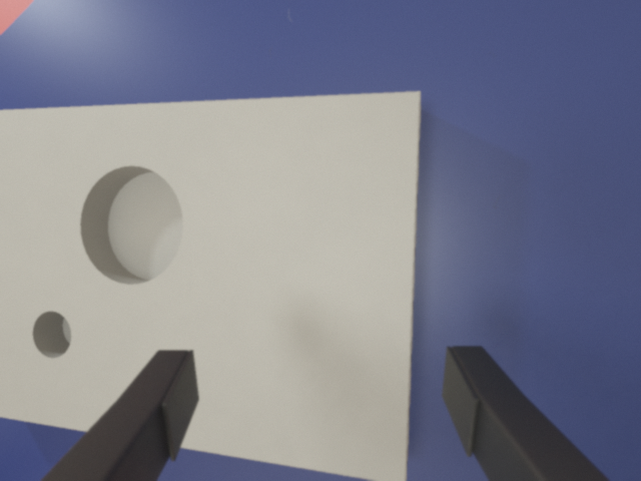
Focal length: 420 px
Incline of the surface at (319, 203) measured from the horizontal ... 0°
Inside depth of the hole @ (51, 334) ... 1.7 cm
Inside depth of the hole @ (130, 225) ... 1.7 cm
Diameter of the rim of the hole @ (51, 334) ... 2.1 cm
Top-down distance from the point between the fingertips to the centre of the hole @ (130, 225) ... 10.4 cm
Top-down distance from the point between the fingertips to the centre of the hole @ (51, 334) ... 13.8 cm
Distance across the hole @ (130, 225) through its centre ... 5.1 cm
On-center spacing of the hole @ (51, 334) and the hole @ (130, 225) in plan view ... 6.4 cm
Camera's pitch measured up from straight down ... 14°
